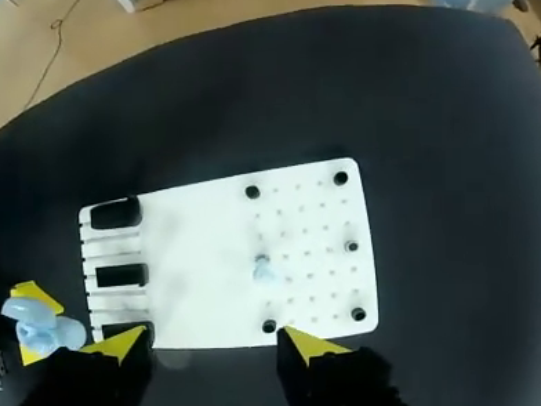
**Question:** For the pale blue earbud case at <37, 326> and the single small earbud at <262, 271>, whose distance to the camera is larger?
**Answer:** The single small earbud

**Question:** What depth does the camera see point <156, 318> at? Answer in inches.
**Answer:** 10.0 inches

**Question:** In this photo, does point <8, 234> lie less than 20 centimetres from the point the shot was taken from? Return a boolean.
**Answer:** False

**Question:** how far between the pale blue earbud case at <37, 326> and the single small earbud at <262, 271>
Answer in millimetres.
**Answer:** 170 millimetres

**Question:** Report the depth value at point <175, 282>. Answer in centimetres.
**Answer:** 25.8 centimetres

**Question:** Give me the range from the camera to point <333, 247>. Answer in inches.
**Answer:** 9.8 inches

